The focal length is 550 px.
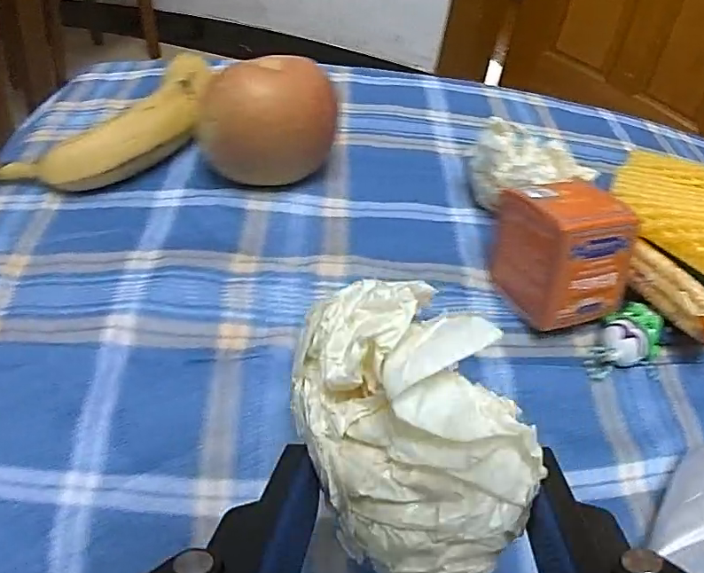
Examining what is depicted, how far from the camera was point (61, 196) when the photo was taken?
0.850 ft

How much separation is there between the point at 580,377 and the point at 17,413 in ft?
0.737

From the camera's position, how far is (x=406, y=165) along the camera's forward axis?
0.306 m

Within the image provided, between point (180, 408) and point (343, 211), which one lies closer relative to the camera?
point (180, 408)

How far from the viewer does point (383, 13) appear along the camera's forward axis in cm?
137.8

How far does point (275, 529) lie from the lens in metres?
0.087

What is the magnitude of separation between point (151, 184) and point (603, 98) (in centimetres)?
157.9

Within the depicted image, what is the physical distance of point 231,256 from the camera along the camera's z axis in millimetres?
238

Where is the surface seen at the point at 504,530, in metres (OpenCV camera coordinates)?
(0.029, 0.048, 0.096)

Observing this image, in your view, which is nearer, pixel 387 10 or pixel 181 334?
pixel 181 334

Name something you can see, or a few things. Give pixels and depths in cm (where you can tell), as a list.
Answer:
- apple (270, 133): 24.2 cm
- banana (122, 142): 25.4 cm
- yellow foam net (685, 208)
- blue checked tablecloth (96, 355): 19.5 cm
- orange box (561, 253): 19.5 cm

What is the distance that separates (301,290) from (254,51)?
163.0cm

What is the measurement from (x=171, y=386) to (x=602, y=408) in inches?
6.60

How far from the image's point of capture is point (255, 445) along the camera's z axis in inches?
6.98

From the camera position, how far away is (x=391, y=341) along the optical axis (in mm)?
101

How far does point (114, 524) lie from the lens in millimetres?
150

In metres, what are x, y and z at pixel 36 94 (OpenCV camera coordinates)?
(-0.786, -0.474, 1.121)

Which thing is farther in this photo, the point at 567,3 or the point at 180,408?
the point at 567,3
